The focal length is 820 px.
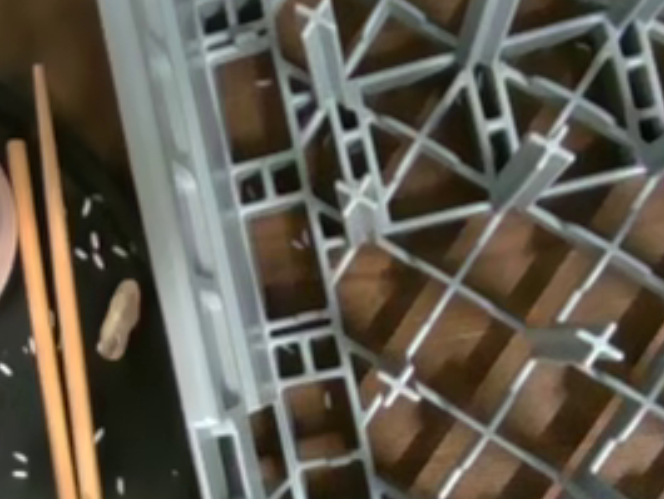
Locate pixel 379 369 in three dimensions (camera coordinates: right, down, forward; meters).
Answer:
(0.017, 0.046, 0.309)

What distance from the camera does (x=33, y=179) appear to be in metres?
0.33

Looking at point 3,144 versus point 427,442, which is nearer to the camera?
point 427,442

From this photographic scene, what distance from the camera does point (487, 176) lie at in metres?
0.30

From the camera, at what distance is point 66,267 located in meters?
0.31

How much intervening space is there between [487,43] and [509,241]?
2.80 inches

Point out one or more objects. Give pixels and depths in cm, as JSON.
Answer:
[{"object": "dishwasher rack", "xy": [627, 244], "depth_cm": 30.6}]

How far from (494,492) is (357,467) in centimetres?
5.1

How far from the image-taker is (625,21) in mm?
302

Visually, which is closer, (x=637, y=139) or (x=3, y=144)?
(x=637, y=139)

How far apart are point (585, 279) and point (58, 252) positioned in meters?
0.20

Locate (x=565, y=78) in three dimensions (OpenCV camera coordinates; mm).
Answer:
(82, -60, 312)

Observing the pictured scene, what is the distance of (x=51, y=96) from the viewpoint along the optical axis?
339 mm

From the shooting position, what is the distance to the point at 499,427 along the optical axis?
1.008 ft

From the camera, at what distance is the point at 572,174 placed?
30.9 cm

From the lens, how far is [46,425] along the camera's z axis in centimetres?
32.1

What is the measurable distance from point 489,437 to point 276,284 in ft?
0.32
